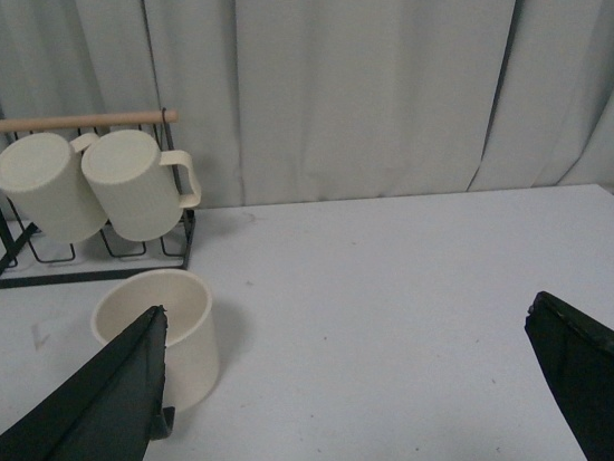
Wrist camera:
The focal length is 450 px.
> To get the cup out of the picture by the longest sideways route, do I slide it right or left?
Right
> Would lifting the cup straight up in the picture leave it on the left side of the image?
Yes
